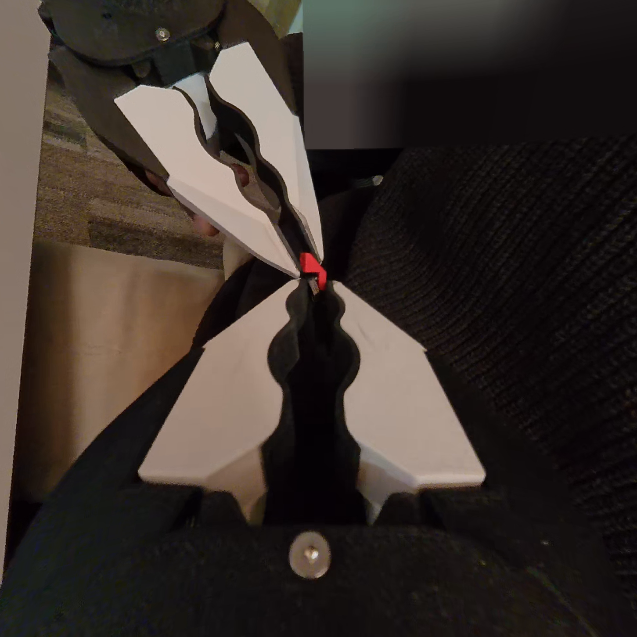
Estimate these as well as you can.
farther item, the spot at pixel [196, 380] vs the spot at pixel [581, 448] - the spot at pixel [581, 448]
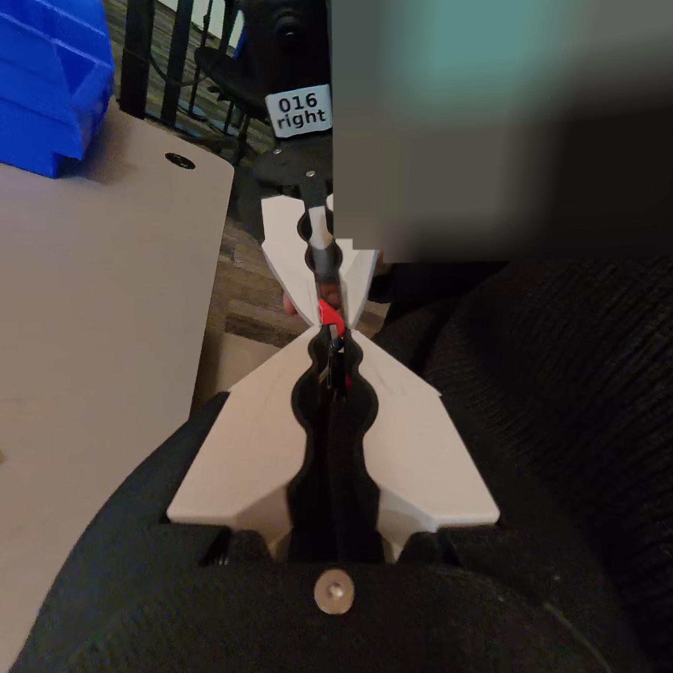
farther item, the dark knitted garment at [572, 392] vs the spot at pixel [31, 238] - the spot at pixel [31, 238]
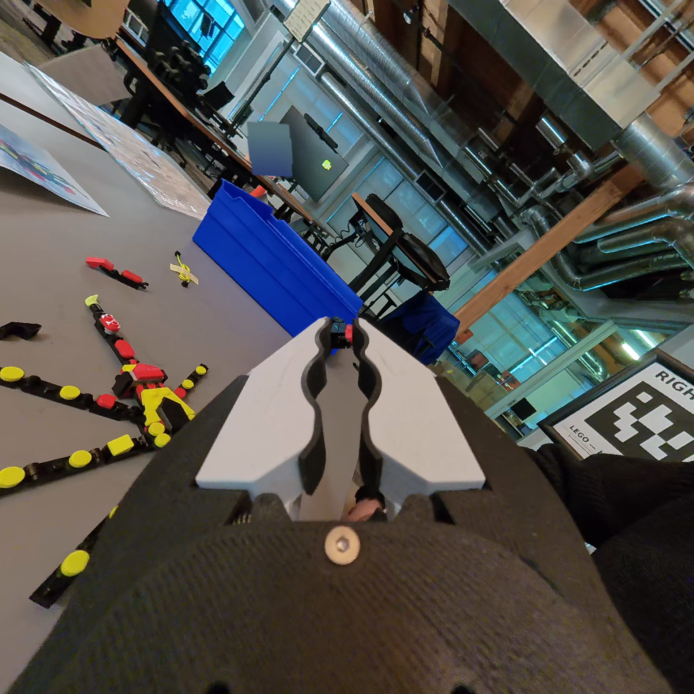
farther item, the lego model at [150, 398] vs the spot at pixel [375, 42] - the spot at pixel [375, 42]
